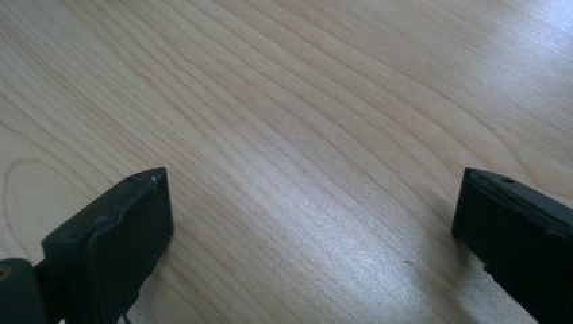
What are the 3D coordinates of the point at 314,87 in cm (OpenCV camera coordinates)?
(1.2, -3.2, 12.5)

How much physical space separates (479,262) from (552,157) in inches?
2.12

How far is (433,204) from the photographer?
10.1 centimetres

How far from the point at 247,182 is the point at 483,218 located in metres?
0.071

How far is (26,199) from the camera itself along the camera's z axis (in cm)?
10.3

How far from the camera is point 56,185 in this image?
0.346ft

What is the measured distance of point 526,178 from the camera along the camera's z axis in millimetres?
105

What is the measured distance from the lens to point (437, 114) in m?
0.118

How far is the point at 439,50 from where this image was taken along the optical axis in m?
0.134

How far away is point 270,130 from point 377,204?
4.8 cm

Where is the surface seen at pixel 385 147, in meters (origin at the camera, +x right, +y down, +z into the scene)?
(0.038, -0.005, 0.112)

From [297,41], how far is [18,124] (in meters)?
0.122

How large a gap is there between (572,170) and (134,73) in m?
0.178

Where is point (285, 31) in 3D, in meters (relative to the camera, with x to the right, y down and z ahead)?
(0.000, -0.062, 0.140)

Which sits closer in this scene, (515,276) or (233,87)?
(515,276)

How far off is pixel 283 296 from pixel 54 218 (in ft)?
0.270

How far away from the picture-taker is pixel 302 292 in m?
0.089

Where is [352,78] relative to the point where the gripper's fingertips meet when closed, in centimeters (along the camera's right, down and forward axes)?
(2.0, -4.2, 1.4)

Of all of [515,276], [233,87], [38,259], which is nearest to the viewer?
[515,276]

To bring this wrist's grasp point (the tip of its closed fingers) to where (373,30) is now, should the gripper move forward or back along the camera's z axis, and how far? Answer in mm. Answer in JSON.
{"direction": "forward", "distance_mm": 28}

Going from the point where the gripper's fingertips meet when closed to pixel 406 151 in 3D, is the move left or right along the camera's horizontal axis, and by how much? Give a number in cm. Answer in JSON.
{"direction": "right", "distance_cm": 3.6}

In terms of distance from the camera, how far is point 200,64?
0.131 metres

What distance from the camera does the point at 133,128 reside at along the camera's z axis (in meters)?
0.116

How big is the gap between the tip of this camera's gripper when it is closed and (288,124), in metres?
0.023

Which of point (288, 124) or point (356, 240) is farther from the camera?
point (288, 124)

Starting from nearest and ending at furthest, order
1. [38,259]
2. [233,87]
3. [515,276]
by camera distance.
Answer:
1. [515,276]
2. [38,259]
3. [233,87]

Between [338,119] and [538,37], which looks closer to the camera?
[338,119]
